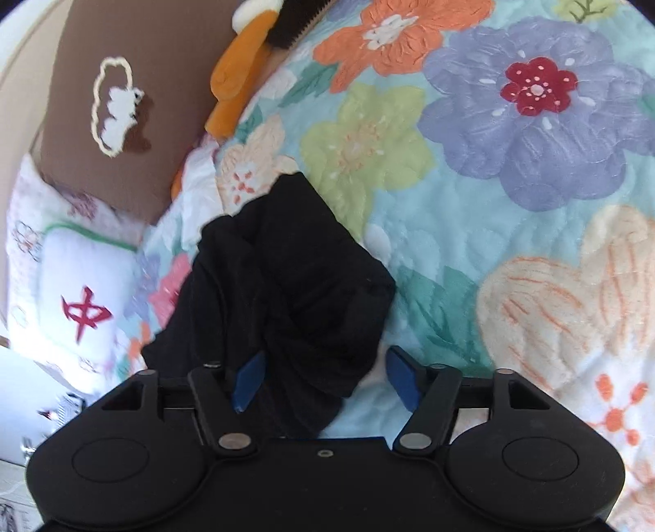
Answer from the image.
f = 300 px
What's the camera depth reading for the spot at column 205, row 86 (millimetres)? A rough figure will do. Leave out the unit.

344

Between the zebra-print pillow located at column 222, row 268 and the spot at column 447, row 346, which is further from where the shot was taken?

not visible

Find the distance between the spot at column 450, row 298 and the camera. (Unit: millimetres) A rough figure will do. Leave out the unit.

134

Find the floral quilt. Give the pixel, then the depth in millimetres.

column 511, row 254, 117 mm

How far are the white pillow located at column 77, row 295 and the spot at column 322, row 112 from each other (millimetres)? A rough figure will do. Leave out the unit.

575

